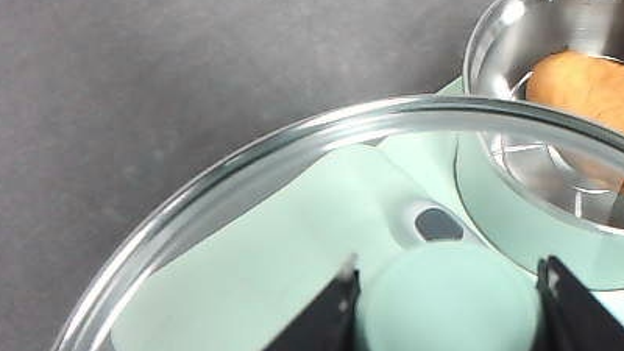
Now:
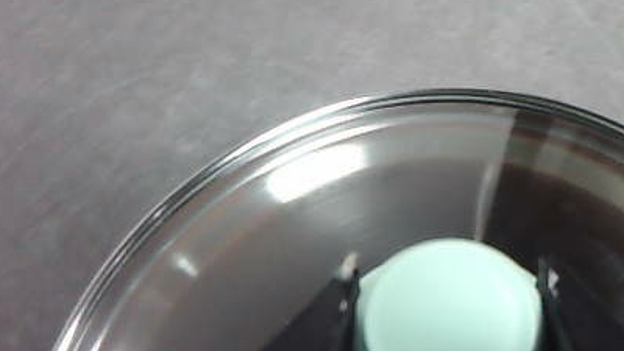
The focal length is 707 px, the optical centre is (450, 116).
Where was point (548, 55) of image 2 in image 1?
out of view
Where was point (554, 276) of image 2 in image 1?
on the gripper
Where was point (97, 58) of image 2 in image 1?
out of view
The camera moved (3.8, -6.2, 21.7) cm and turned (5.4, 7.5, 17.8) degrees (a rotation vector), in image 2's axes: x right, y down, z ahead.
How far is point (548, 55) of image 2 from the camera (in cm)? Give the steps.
In image 1: out of view, so can't triangulate
Depth by eye ≈ 38.5 cm
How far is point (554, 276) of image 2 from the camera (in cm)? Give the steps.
In image 1: it moves with the camera, so can't triangulate
Depth by eye ≈ 11.2 cm
